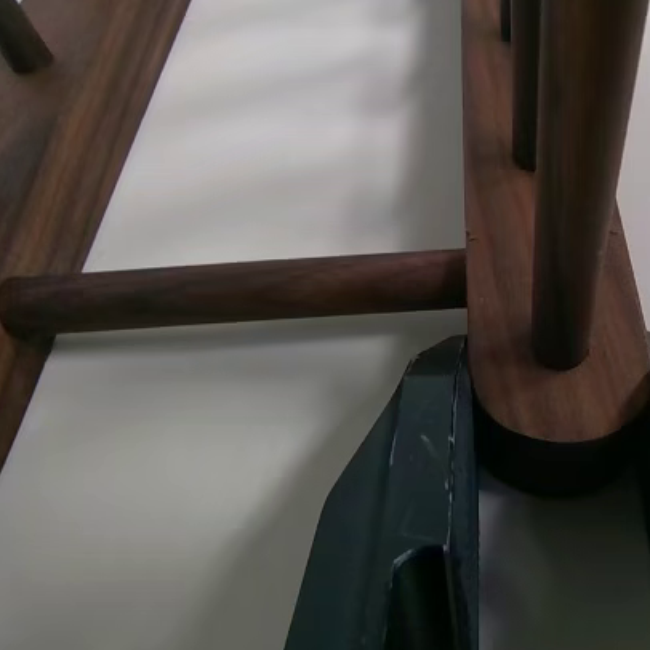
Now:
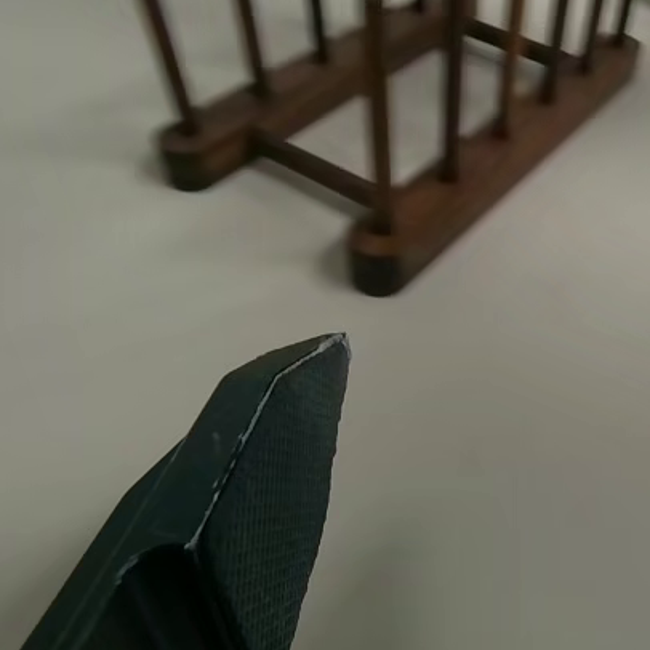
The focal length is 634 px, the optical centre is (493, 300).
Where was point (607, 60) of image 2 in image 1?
out of view
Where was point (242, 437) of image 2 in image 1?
on the gripper
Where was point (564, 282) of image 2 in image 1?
hidden
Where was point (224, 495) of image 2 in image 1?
on the gripper
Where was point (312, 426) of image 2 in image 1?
on the gripper
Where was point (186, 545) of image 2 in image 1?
on the gripper
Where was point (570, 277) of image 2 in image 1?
hidden
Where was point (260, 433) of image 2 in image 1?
on the gripper
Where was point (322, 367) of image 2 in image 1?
on the gripper
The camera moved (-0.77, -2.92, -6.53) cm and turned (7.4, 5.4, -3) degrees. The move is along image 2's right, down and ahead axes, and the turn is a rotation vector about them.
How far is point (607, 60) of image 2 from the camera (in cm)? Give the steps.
In image 1: out of view, so can't triangulate
Estimated depth: about 30.1 cm
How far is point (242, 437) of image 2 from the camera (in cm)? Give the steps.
In image 1: it moves with the camera, so can't triangulate
Estimated depth: about 6.7 cm
